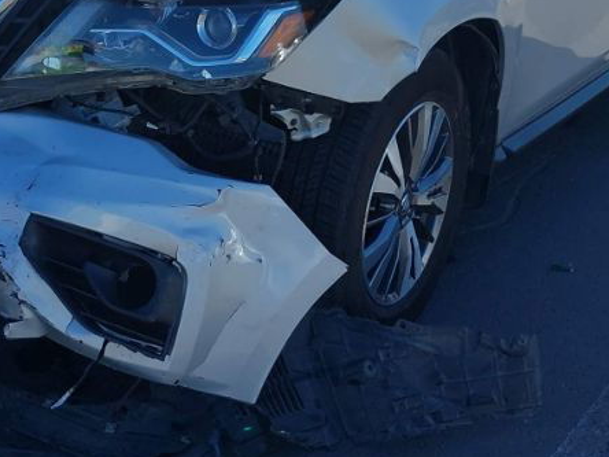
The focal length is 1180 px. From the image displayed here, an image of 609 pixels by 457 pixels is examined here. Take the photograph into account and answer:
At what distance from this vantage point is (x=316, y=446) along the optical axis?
9.45ft

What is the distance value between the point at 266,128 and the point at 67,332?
0.64 metres

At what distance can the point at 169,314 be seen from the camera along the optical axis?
2.39 meters

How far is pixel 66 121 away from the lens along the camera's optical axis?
94.2 inches

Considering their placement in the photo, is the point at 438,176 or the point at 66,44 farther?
the point at 438,176

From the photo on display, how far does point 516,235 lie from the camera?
14.0 feet

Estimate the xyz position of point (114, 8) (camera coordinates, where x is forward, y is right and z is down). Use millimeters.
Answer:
(2429, -397, -459)

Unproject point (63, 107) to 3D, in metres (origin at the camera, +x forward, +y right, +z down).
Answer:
(2.46, -0.51, -0.25)

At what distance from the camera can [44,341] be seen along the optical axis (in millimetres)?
2824

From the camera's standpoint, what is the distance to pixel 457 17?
301 centimetres

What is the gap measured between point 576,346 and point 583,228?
0.92 meters

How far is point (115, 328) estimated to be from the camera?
7.97ft

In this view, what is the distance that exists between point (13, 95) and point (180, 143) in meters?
0.37

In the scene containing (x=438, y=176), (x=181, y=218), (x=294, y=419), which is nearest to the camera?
(x=181, y=218)

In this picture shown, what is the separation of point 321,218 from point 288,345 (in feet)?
1.02

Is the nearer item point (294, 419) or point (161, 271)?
point (161, 271)

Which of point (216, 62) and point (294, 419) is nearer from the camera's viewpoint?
point (216, 62)

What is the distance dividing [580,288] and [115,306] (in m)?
1.99

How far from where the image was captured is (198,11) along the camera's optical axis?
8.03 feet

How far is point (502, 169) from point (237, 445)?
2396 mm

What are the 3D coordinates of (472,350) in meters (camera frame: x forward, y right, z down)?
(3.09, 0.42, 0.31)

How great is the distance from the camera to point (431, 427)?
2.98 m

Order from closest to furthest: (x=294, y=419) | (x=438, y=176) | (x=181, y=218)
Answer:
(x=181, y=218), (x=294, y=419), (x=438, y=176)
